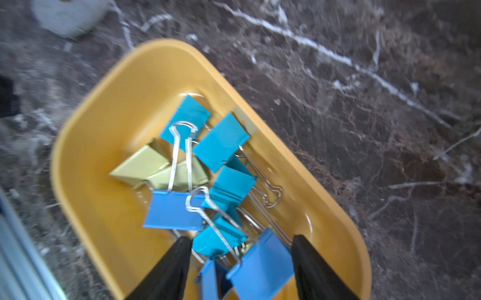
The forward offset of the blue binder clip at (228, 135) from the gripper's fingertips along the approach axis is 3.3 inches.
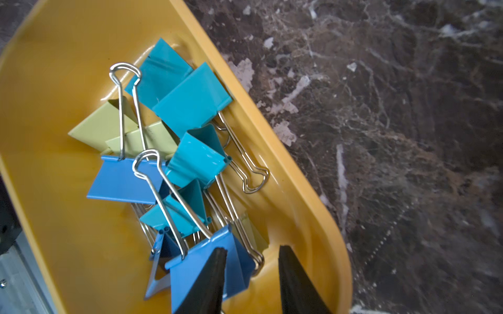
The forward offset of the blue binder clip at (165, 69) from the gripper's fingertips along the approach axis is 3.9 inches.
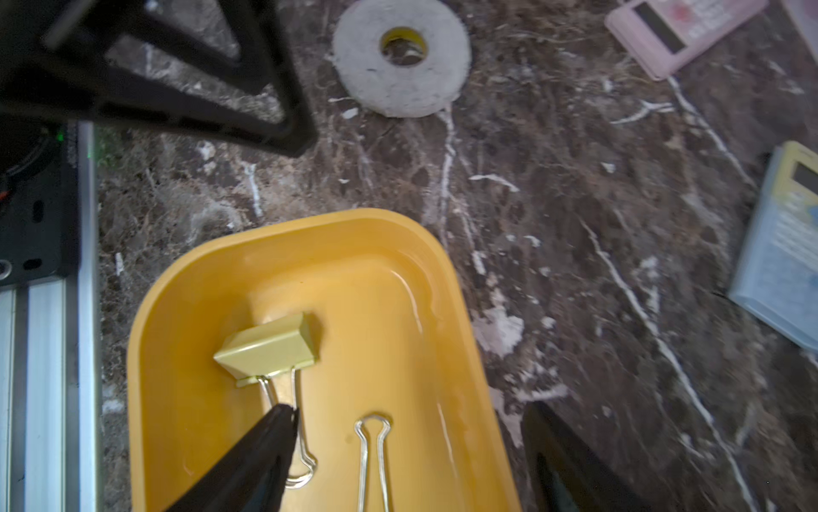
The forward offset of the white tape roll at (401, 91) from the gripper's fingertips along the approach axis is 8.4 inches.
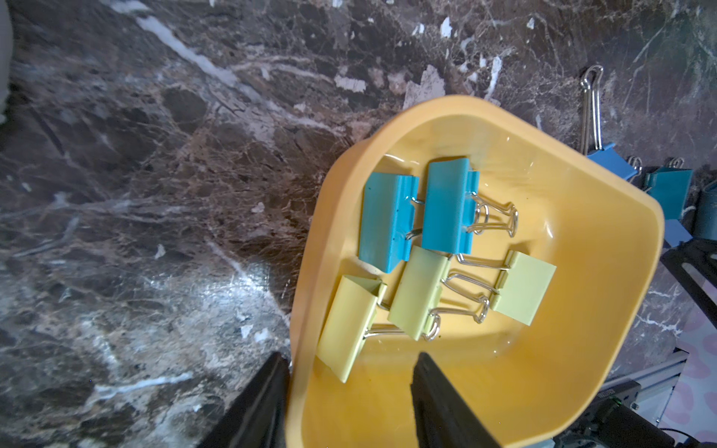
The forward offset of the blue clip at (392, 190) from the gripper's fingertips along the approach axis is 2.6 inches.
